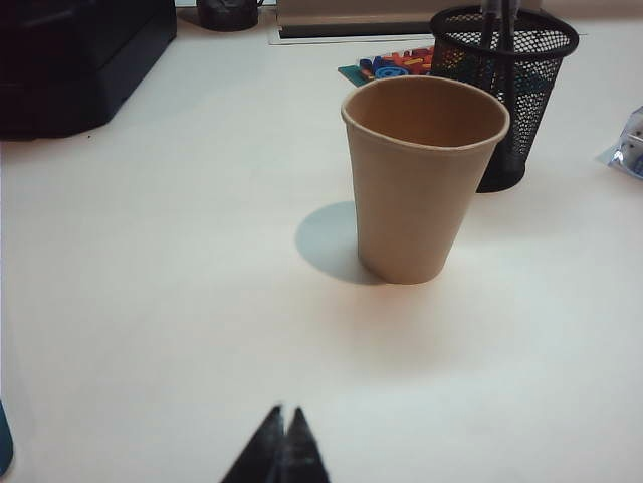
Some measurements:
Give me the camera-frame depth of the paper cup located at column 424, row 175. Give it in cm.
The depth is 19.7 cm.
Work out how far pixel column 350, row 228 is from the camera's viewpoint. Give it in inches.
I'd estimate 11.5 in.
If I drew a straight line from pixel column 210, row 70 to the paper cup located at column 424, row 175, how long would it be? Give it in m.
I get 0.353 m.
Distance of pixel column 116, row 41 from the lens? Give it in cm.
Pixel column 116, row 41 sits about 38.8 cm away.
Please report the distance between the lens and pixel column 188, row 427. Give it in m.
Roughly 0.195 m from the viewpoint.
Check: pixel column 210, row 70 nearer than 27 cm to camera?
no
